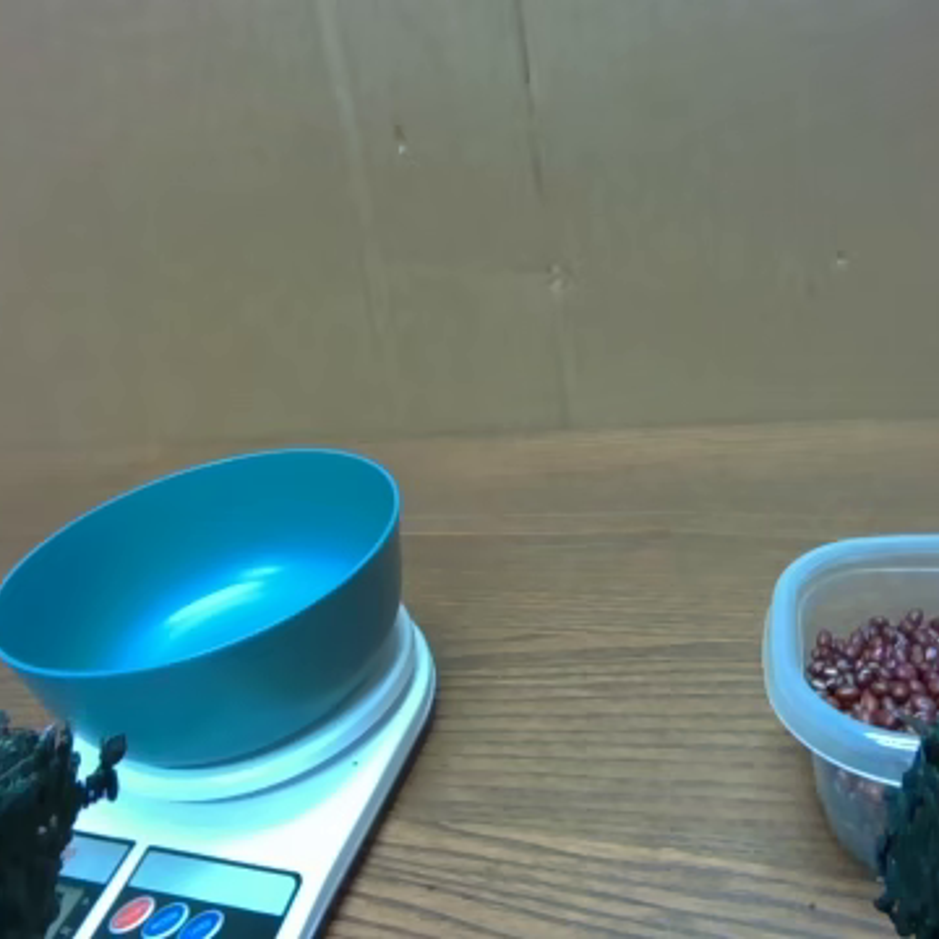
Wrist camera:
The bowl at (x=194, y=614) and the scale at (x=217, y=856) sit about 13.6 centimetres from each other.
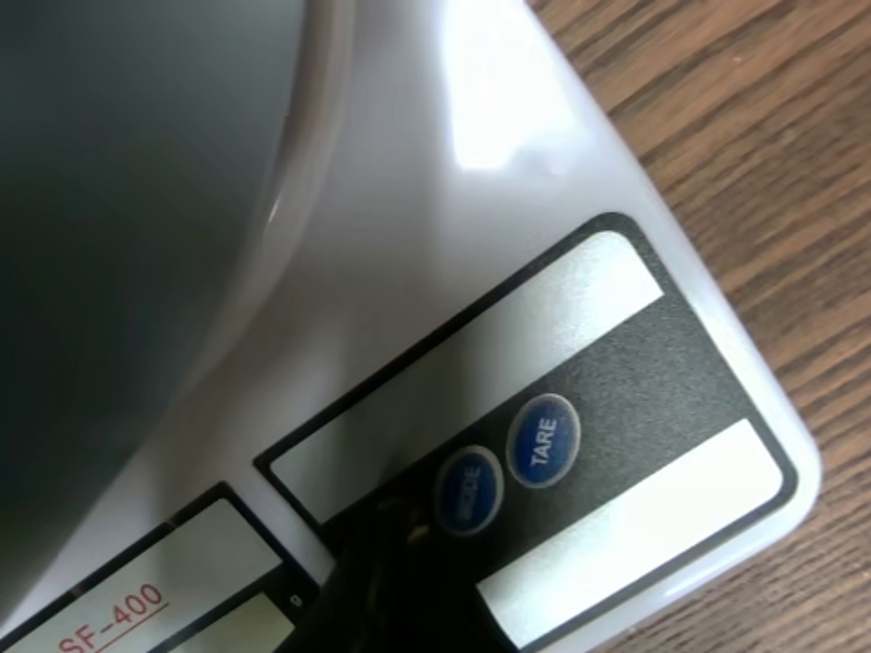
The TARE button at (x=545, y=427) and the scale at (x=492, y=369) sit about 1.3 centimetres from each other.
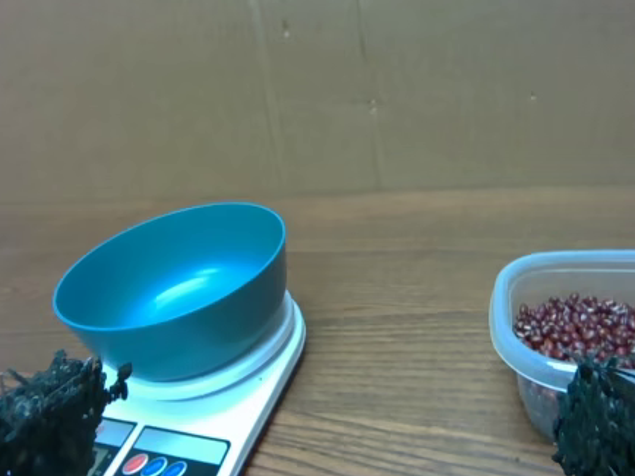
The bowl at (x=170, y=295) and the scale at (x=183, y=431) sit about 13.6 centimetres from each other.
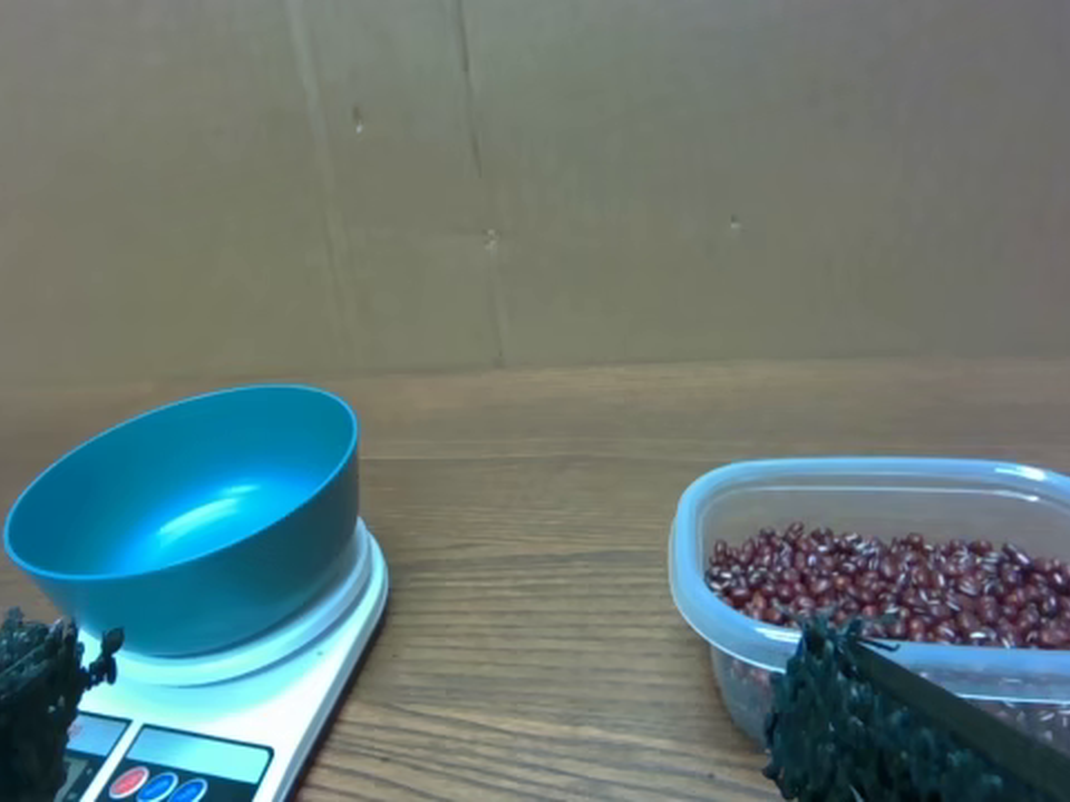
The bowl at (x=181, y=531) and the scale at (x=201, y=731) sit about 13.2 centimetres from each other.
